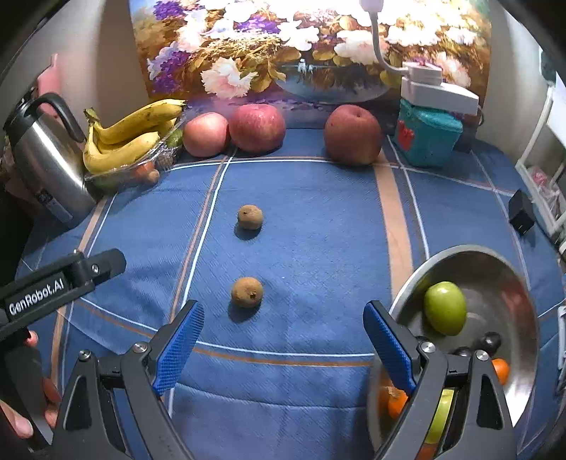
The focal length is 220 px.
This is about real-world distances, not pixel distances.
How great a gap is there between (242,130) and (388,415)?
341 mm

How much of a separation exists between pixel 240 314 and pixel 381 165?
0.25 m

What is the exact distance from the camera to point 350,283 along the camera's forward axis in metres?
0.18

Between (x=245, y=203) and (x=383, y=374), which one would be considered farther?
(x=245, y=203)

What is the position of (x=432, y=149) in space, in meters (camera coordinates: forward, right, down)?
(0.223, 0.204, -0.128)

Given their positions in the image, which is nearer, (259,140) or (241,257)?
(241,257)

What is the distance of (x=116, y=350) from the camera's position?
16.3cm

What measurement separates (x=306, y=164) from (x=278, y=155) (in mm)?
43

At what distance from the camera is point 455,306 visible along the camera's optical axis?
0.428 ft

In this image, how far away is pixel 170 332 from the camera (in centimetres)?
8.1

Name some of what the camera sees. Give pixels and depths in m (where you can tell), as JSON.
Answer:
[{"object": "small brown fruit", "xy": [247, 292], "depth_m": 0.170}, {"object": "metal bowl", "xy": [509, 283]}, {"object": "green apple", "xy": [445, 308], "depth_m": 0.134}, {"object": "bananas", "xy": [124, 142], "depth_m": 0.260}]

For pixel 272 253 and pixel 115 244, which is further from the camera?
pixel 115 244

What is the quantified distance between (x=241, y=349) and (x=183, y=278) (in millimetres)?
93

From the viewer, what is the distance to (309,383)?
14.7 centimetres

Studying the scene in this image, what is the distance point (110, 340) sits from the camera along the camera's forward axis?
168 millimetres

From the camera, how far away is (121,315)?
184 mm

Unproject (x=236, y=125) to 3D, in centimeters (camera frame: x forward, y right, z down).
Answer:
(25.3, -6.0, -15.7)

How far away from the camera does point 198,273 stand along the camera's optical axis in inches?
8.02
